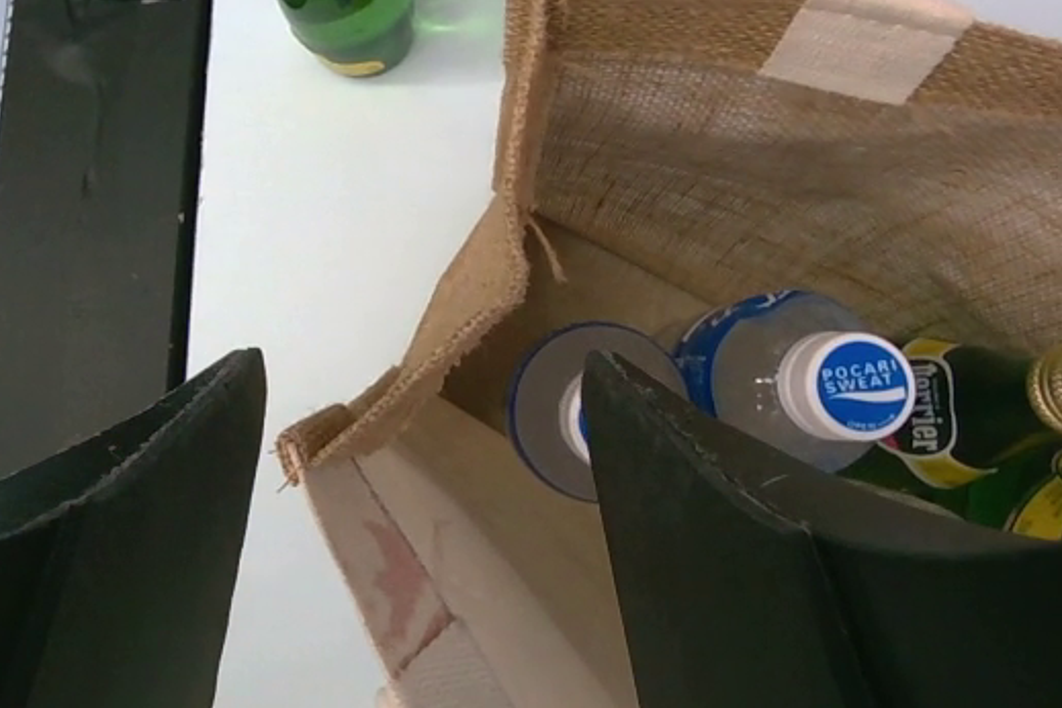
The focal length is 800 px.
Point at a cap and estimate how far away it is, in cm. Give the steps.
Location: (844, 381)
Endpoints: (846, 332), (846, 440)
Span in pixels = 440 - 332 = 108 px
Real span: about 2.9 cm
Distance from the camera = focal length * real span / span in pixels = 800 * 2.9 / 108 = 21.5 cm
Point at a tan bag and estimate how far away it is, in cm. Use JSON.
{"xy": [839, 138], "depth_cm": 23.1}
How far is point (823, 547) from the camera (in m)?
0.062
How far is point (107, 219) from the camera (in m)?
0.460
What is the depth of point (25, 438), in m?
0.446
